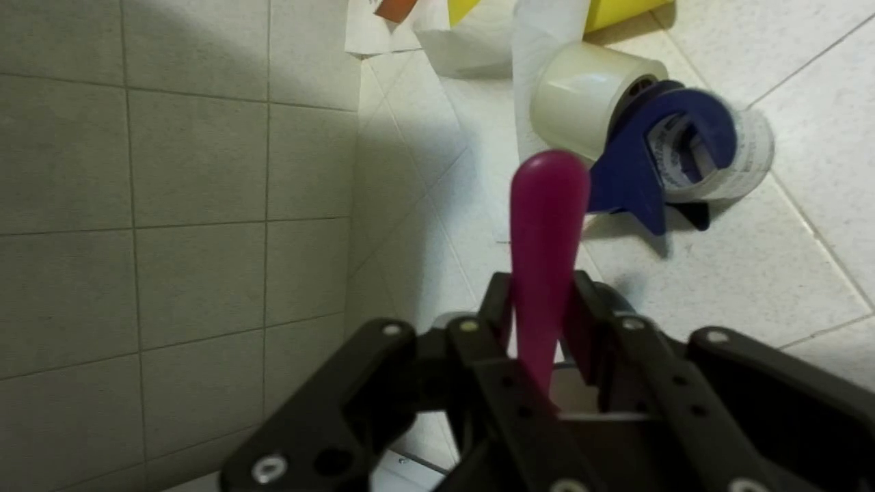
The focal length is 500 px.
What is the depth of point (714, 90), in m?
0.260
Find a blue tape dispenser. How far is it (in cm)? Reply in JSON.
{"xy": [631, 170], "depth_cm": 23.7}
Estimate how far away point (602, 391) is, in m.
0.134
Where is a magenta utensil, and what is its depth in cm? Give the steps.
Pixel: (551, 206)
Opposite edges: (511, 266), (573, 277)
Size in pixels = √((573 − 511)² + (277 − 266)²) = 63 px
Physical size ≈ 1.9 cm
Distance from the camera = focal length × physical size / size in pixels = 500 × 1.9 / 63 = 15.1 cm
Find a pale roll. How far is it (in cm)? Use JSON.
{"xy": [573, 100], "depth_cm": 26.3}
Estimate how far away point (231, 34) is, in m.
0.413
